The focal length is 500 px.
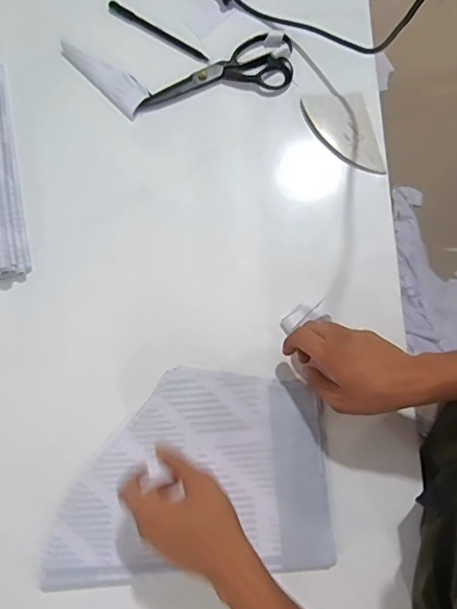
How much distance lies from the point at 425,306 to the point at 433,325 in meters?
0.06

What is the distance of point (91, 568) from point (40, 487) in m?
0.10

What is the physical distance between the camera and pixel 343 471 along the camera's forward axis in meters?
0.56

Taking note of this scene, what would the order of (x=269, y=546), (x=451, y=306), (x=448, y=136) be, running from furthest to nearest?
1. (x=448, y=136)
2. (x=451, y=306)
3. (x=269, y=546)

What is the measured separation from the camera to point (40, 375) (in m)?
0.60

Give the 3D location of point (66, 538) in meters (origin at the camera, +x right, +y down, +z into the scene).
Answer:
(-0.177, 0.256, 0.536)

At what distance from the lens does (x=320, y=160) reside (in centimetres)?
64.7

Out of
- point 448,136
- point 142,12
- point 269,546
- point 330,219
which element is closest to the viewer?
point 269,546

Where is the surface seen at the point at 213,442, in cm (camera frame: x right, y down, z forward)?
(-1.7, 15.6, 55.8)

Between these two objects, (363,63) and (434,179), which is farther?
(434,179)

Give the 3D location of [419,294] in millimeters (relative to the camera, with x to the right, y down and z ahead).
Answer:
(547, -28, 1439)

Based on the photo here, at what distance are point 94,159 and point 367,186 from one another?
1.156ft

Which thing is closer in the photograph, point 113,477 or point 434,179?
point 113,477

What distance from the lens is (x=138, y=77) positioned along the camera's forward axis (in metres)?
0.70

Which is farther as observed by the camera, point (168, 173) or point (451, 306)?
point (451, 306)

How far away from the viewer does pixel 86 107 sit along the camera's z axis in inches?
26.74

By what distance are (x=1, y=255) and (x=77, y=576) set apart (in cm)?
37.4

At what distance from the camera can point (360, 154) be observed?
64.2 cm

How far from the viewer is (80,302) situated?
0.64 m

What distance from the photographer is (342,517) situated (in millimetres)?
553

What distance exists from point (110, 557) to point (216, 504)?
17.6 cm

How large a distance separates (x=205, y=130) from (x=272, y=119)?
0.289 ft

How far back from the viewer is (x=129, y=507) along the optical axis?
455mm
